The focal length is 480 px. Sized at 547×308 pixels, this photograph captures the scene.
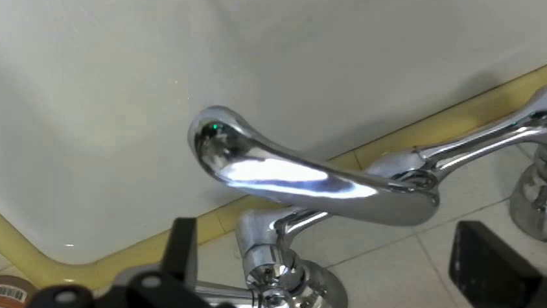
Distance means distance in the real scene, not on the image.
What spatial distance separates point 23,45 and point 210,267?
0.328 metres

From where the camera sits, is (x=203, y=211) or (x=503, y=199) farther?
(x=203, y=211)

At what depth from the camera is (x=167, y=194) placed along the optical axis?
508 millimetres

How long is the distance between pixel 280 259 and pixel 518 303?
183mm

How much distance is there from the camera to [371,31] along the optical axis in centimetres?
56.1

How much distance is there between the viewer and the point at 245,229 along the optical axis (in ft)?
1.055

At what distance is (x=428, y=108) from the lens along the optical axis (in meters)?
0.479

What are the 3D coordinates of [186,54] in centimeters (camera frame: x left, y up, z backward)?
(10.3, 11.7, -56.2)

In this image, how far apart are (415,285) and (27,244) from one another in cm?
38.6

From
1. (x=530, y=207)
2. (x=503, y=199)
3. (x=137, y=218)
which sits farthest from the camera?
(x=137, y=218)

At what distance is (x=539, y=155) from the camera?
1.106 feet

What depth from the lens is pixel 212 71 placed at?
576mm

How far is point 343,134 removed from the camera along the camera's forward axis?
48.7 centimetres

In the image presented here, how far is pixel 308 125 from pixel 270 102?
66mm

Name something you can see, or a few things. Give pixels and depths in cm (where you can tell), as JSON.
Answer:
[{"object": "nozzle", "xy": [307, 178], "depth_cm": 21.9}, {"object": "handle lever", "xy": [229, 296]}]

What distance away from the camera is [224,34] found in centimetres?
55.8

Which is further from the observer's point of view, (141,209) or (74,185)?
(74,185)

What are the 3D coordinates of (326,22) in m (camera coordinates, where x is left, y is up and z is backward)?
(-0.059, 0.151, -0.566)
